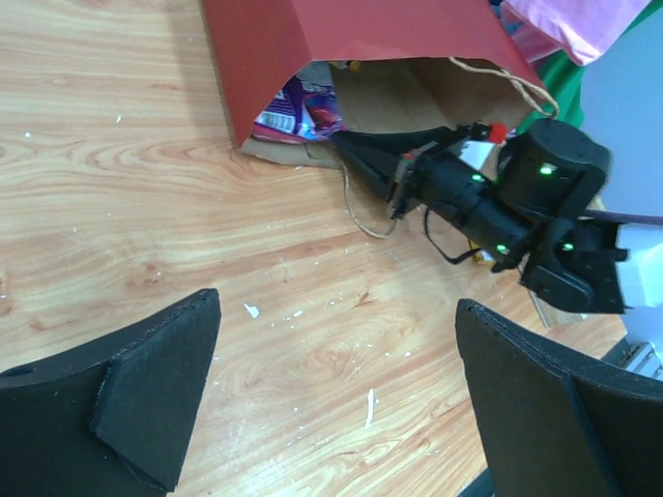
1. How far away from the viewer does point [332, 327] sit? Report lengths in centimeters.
About 36.9 cm.
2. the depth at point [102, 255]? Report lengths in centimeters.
About 28.6 cm.
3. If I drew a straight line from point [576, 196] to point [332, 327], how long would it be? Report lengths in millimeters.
About 227 mm.
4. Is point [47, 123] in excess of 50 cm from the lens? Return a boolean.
False
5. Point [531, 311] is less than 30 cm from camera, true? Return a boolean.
False
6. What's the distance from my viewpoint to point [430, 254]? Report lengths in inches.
About 18.7 in.
